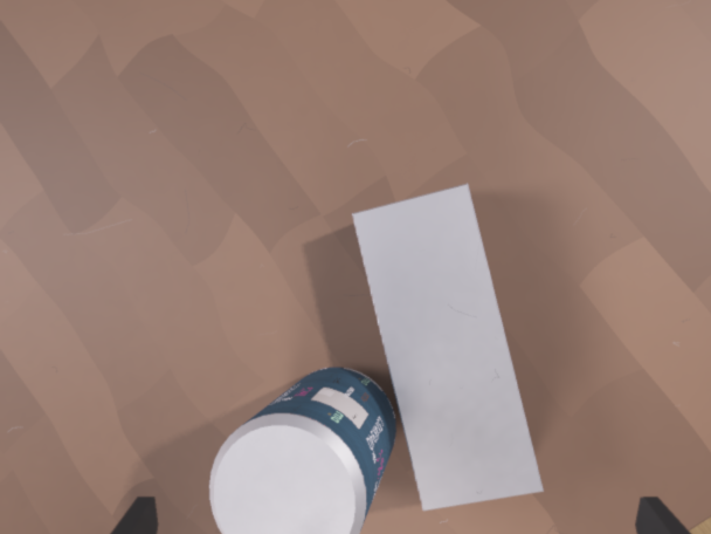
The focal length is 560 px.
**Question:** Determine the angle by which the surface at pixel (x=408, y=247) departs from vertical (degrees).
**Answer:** 90

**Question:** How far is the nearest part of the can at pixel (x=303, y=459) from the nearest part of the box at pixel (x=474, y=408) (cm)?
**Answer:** 1.1

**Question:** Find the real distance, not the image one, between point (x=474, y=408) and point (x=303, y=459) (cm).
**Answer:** 9.8

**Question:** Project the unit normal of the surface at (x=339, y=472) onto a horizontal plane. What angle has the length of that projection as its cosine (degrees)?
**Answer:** 89

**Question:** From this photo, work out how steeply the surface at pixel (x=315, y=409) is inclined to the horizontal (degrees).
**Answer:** 90

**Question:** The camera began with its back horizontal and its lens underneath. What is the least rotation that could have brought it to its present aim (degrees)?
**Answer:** 12

